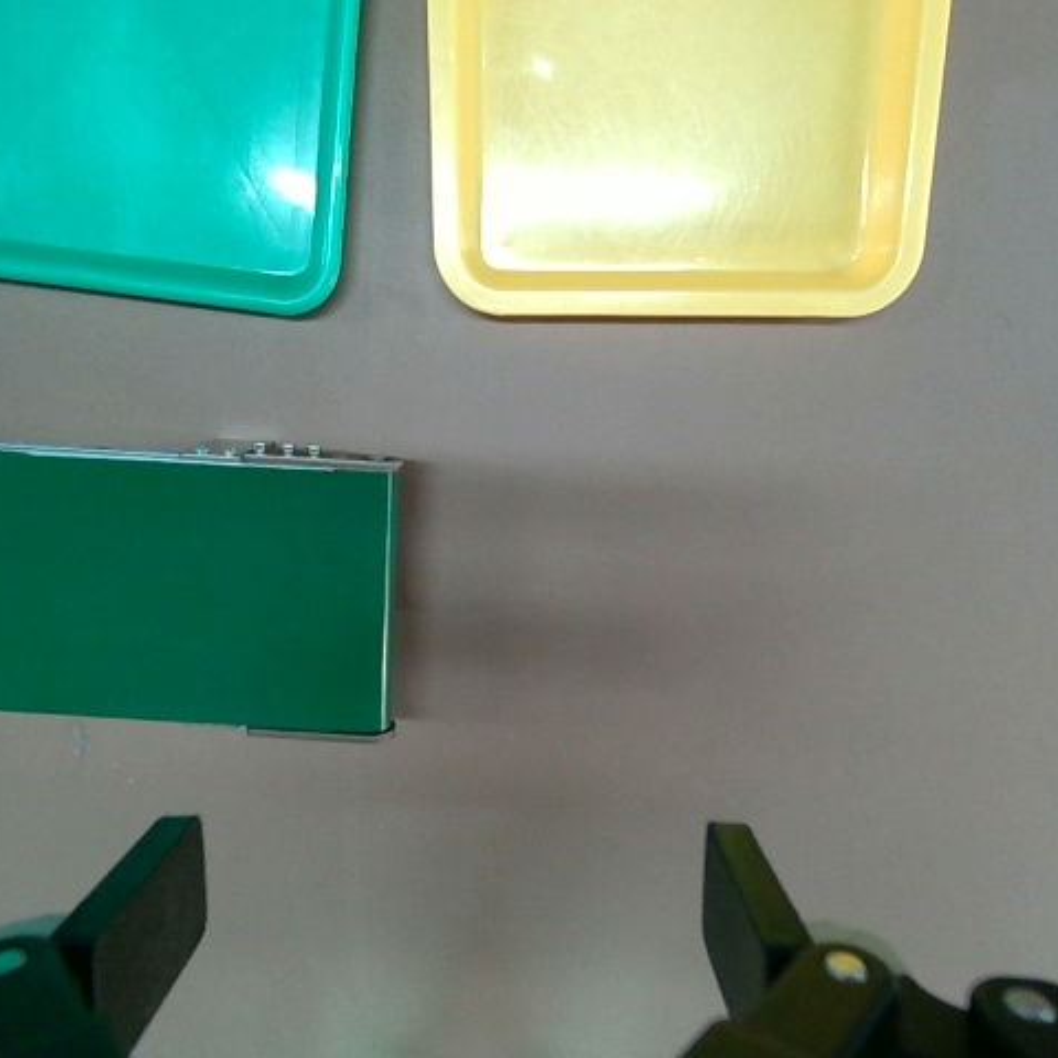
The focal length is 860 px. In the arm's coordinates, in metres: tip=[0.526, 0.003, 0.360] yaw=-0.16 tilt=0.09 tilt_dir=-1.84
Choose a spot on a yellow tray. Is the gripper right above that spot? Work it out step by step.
Yellow tray: at (693, 155)
Going straight down, the gripper lands at: (501, 508)
Offset right in the picture ≈ 0.109 m
Offset up in the picture ≈ 0.199 m
Picture right, in the arm's axes = (cos(yaw), sin(yaw)) = (cos(-0.16), sin(-0.16)) = (0.987, -0.159)
Picture up, in the arm's axes = (-sin(yaw), cos(yaw)) = (0.159, 0.987)
Move = offset right * picture right + offset up * picture up = 0.109 * (0.987, -0.159) + 0.199 * (0.159, 0.987) = (0.139, 0.179) m
Goal = tip + move = (0.526, 0.003) + (0.139, 0.179) = (0.665, 0.182) m
Distance to move = sqrt(0.139^2 + 0.179^2) = 0.227 m
Lined up (within 0.02 m)? 0.227 >= 0.02, so no
